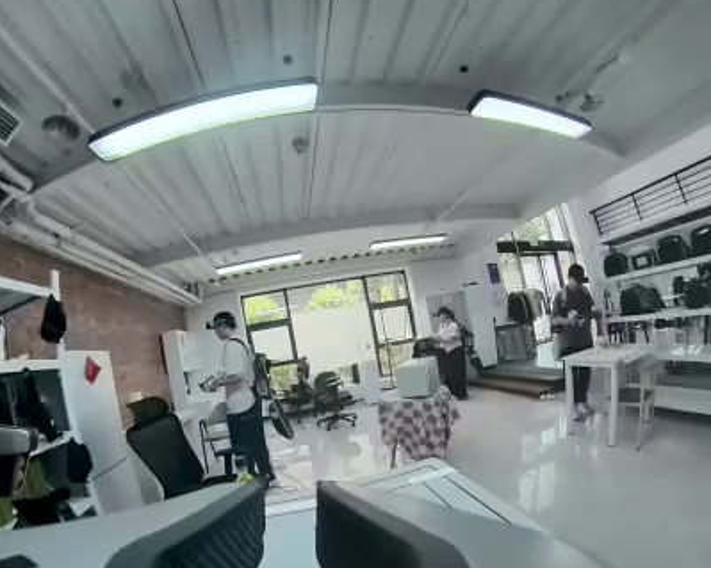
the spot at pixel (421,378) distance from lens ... 2.14m
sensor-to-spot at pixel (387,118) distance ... 2.26m
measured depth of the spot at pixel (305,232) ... 3.62m
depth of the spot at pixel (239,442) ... 2.05m
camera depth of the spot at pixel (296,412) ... 4.50m
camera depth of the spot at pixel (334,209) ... 3.59m
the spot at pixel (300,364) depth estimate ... 4.35m
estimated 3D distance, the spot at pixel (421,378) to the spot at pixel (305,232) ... 2.39m
